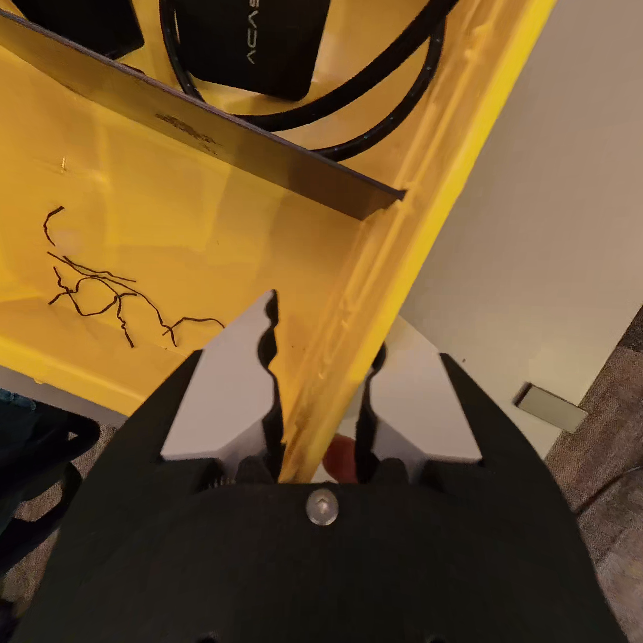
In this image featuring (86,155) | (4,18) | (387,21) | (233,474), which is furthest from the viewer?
(86,155)

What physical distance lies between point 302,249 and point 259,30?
0.322 feet

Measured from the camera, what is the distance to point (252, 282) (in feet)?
0.582

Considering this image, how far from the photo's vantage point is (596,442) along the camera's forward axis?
36.83 inches

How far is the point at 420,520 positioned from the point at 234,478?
43 millimetres

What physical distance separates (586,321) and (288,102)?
22.4 centimetres

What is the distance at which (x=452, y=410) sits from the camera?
7.3cm

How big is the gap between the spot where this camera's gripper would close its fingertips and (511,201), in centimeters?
12.5

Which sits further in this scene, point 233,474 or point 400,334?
point 400,334

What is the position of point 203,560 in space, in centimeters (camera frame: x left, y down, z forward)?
(1.9, 3.8, 4.3)

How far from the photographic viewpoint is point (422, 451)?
0.063 meters

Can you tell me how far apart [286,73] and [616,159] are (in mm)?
187

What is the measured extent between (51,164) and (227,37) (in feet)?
0.439

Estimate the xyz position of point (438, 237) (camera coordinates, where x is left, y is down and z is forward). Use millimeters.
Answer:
(-72, -52, 166)

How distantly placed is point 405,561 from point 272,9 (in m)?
0.182

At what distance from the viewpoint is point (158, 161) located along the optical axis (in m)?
0.164

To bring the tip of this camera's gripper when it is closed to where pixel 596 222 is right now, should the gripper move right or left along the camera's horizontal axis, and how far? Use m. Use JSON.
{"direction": "right", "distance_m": 0.162}

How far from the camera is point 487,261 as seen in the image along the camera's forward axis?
0.167 m

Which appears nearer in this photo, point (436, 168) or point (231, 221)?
point (436, 168)

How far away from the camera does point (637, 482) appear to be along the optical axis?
0.965m

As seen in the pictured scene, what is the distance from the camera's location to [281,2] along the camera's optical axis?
10.8cm

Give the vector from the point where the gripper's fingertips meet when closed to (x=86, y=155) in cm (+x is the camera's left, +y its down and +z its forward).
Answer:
(14.4, -8.6, 1.2)

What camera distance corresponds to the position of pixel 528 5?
0.061m

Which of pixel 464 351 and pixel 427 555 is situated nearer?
pixel 427 555

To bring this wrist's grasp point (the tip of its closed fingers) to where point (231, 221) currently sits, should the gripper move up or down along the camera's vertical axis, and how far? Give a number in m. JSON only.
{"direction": "up", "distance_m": 0.048}

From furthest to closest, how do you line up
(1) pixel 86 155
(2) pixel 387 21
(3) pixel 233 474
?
(1) pixel 86 155
(2) pixel 387 21
(3) pixel 233 474

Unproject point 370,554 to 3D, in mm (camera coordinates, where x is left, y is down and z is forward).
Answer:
(-8, 38, 44)
